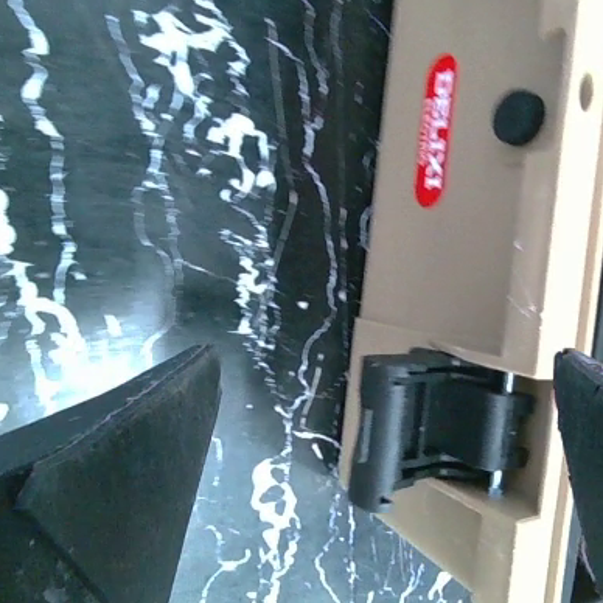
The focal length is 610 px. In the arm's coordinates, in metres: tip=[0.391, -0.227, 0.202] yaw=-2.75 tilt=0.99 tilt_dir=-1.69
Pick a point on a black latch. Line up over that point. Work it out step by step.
Black latch: pixel (439, 415)
Where the gripper would land: (156, 304)
Offset right in the picture ≈ 0.072 m
Offset up in the picture ≈ -0.038 m
Picture right, in the arm's axes = (cos(yaw), sin(yaw)) = (cos(-2.75), sin(-2.75)) = (-0.924, -0.382)
Picture up, in the arm's axes = (-sin(yaw), cos(yaw)) = (0.382, -0.924)
Move = offset right × picture right + offset up × picture up = 0.072 × (-0.924, -0.382) + (-0.038) × (0.382, -0.924) = (-0.081, 0.008) m
Goal = tip + move = (0.391, -0.227) + (-0.081, 0.008) = (0.310, -0.219) m
Length of the move = √((-0.081)² + 0.008²) = 0.081 m
Already lined up (within 0.02 m)? 0.081 ≥ 0.02, so no
